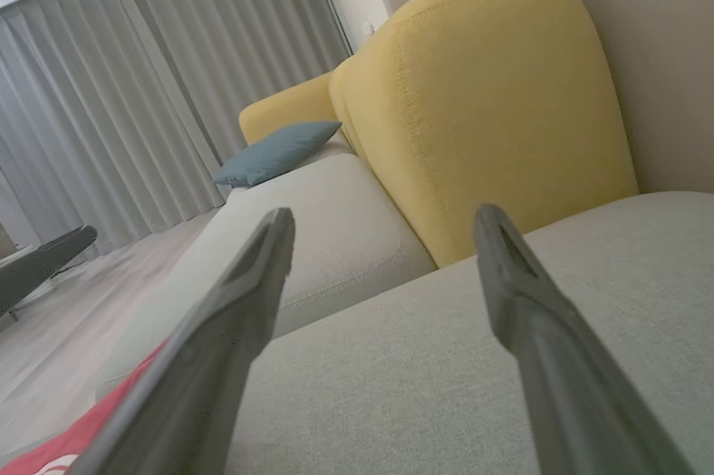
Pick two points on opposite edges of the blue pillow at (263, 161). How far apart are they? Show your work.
Actual size ≈ 53.3 cm
Edges: (224, 184), (335, 121)
Size in pixels = √((335 − 224)² + (184 − 121)²) = 128 px
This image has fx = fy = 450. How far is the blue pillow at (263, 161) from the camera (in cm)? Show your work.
Distance from the camera = focal length × actual size / size in pixels = 450 × 53.3 / 128 = 187.4 cm
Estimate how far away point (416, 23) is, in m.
0.574
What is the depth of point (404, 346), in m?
0.377
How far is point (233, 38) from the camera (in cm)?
359.2
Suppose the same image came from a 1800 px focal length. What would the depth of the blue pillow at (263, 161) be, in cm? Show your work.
Distance from the camera = focal length × actual size / size in pixels = 1800 × 53.3 / 128 = 749.5 cm
